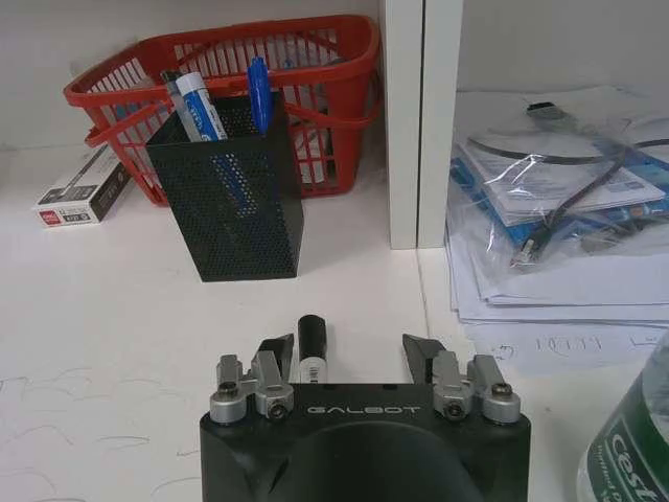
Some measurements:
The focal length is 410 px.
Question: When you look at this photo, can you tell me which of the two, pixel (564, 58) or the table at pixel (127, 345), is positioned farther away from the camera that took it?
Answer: pixel (564, 58)

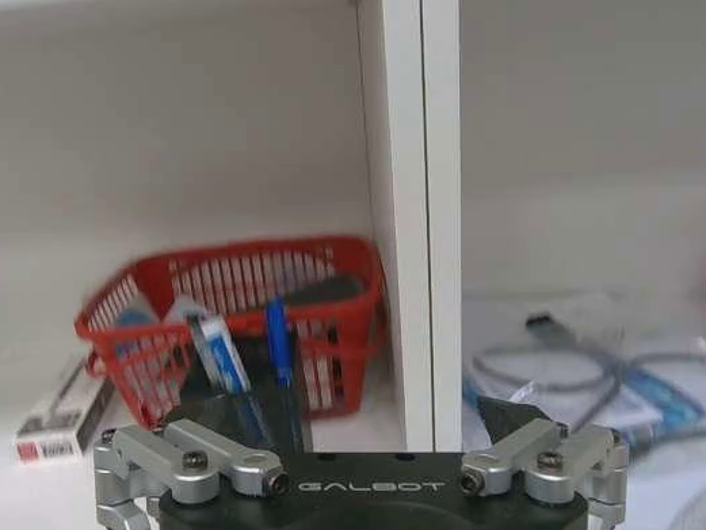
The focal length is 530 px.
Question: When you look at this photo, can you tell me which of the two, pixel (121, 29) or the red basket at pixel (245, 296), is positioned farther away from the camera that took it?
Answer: the red basket at pixel (245, 296)

